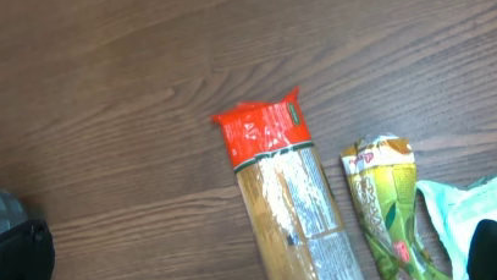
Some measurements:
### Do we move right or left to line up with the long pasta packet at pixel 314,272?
Right, judging by the image.

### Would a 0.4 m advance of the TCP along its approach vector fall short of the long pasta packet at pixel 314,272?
no

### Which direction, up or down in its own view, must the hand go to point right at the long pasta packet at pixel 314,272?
Camera frame says down.

